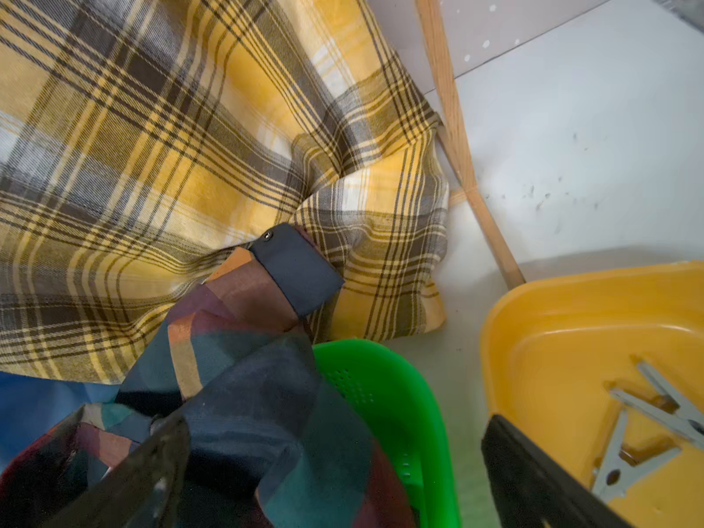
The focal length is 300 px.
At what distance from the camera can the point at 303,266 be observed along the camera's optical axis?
0.878 feet

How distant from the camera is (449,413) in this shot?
0.869 feet

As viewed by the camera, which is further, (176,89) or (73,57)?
(176,89)

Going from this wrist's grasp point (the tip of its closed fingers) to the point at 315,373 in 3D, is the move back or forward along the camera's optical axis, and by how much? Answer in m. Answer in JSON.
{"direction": "forward", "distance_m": 0.067}

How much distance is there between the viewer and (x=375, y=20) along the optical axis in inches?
10.78

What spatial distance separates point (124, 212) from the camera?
227 mm

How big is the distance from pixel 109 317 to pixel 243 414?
0.20 m

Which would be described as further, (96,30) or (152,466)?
(96,30)

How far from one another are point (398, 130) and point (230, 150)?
0.600ft

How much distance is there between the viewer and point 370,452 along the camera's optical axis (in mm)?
146

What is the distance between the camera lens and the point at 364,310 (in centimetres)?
29.8

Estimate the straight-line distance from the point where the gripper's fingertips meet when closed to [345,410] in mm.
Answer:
62

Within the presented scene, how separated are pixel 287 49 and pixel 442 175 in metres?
0.20

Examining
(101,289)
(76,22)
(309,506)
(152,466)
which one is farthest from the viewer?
(101,289)

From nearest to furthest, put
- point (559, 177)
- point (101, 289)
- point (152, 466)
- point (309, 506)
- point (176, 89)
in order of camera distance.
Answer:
point (152, 466) → point (309, 506) → point (176, 89) → point (101, 289) → point (559, 177)

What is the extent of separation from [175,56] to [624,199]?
15.87 inches

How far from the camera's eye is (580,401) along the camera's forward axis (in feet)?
0.76

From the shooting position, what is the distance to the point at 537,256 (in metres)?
0.29

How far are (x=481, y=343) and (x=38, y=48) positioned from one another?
344 mm

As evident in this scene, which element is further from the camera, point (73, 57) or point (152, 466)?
point (73, 57)

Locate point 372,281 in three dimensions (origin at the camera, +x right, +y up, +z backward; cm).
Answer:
(2.1, -1.7, -31.6)

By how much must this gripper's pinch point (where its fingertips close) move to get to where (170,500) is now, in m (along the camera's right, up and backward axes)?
(-0.048, -0.015, 0.011)

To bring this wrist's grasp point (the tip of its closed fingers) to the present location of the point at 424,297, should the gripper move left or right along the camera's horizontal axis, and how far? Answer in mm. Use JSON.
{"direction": "right", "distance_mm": 74}

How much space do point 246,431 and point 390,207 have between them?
26.0cm

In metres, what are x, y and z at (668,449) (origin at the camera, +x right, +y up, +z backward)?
(0.198, -0.109, -0.200)

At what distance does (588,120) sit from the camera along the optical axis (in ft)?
1.11

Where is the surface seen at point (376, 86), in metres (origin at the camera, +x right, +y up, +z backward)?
(0.024, 0.169, -0.303)
